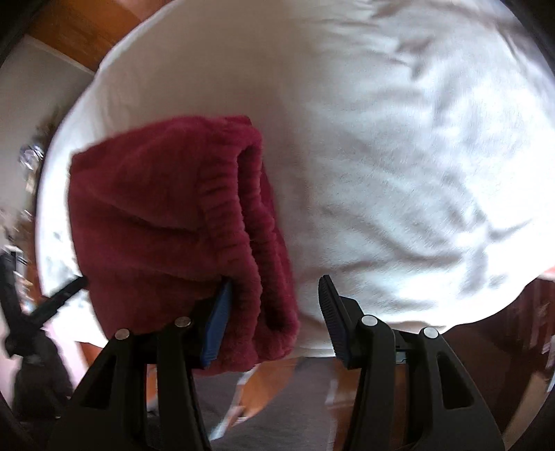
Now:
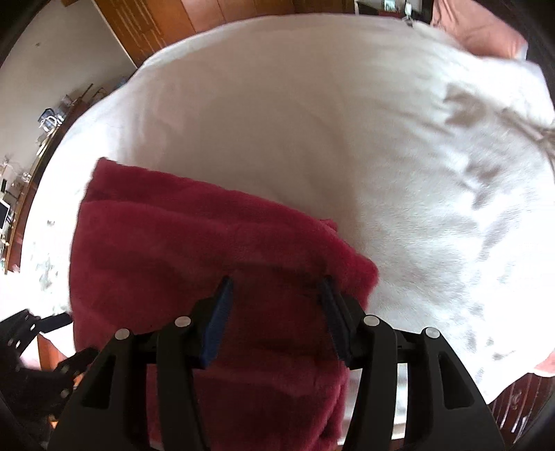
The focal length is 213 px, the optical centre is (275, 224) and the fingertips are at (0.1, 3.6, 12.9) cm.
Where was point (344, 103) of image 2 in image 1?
[266, 29]
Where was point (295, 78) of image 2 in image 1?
[221, 25]
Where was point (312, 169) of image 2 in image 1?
[239, 86]
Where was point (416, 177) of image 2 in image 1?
[339, 63]
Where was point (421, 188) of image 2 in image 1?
[346, 72]
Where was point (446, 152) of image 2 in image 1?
[370, 39]
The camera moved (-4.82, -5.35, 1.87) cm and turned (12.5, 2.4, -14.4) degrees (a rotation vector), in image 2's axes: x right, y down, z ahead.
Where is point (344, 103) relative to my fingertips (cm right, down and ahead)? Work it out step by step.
In image 1: (266, 29)
Lens distortion: significant, but it mostly cancels in the depth
Without the rotation = (266, 29) rotated by (-12.5, -2.4, 14.4) degrees = (295, 103)
Parallax in x = 295 - 344 = -49 px
Pixels from centre = 295 - 275 = 20 px
Depth = (focal length · move right - pixels from centre · move ahead) / parallax = (213 · (-4.82) - 20 · 1.87) / (-49) = (-1026.66 - 37.4) / (-49) = -1064.06 / (-49) = 21.7 cm
Right of the camera ≈ 8.3 cm
Down from the camera ≈ -14.6 cm
From the fingertips = (right, down, depth) - fingertips = (8.3, -14.6, 21.7) - (0.1, 3.6, 12.9) = (8.2, -18.2, 8.8) cm
Would closing now pinch that exact spot? no
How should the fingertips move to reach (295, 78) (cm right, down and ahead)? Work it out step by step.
In image 1: (221, 25)
Lens distortion: too large to triangulate
Estimated depth ≈ 24.1 cm
Right of the camera ≈ 2.7 cm
Down from the camera ≈ -20.0 cm
From the fingertips = (right, down, depth) - fingertips = (2.7, -20.0, 24.1) - (0.1, 3.6, 12.9) = (2.6, -23.6, 11.2) cm
Would closing now pinch that exact spot? no
